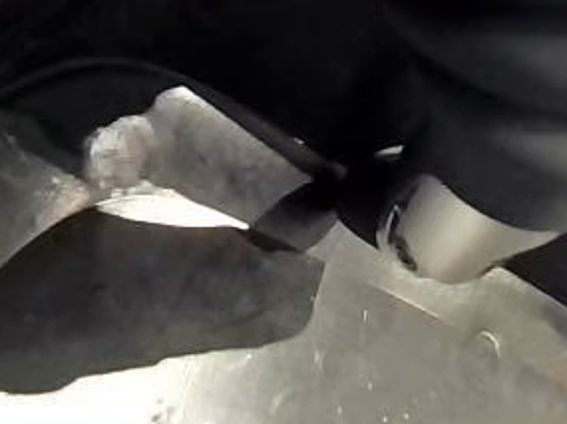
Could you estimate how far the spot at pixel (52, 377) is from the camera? 8.4 cm
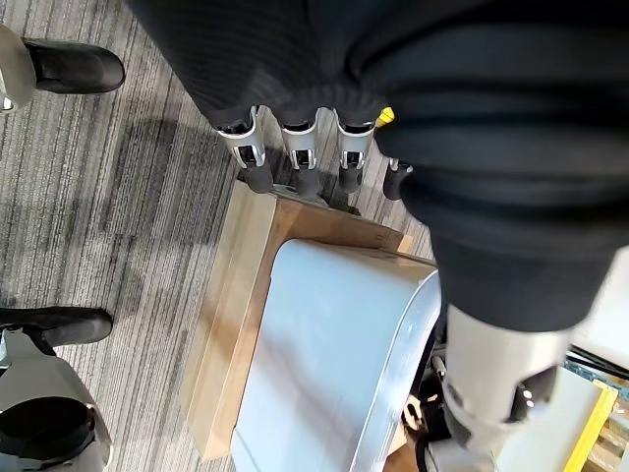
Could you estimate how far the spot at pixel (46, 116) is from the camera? 41.9 cm
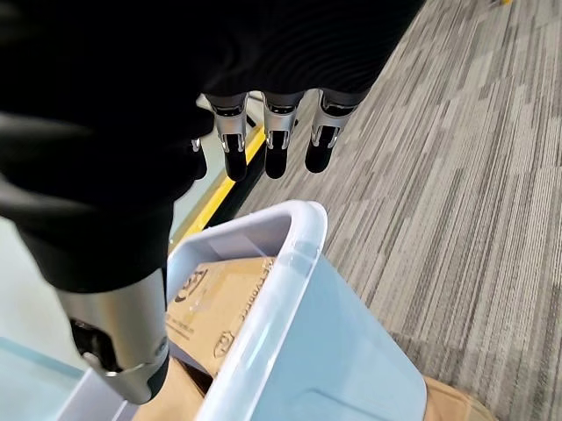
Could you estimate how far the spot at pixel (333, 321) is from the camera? 21.0 cm
